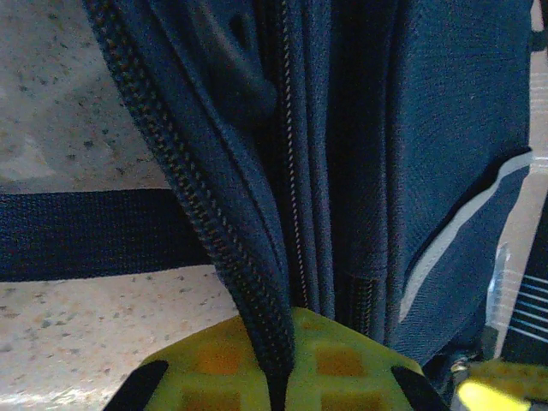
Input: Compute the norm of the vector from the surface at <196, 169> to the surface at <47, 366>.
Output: 102mm
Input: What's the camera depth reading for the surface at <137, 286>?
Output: 130mm
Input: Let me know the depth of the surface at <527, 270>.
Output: 689mm
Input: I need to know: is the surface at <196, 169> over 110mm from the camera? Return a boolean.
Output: False
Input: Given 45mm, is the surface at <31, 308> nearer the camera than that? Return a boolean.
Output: False
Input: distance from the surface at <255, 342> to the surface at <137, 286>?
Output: 79mm
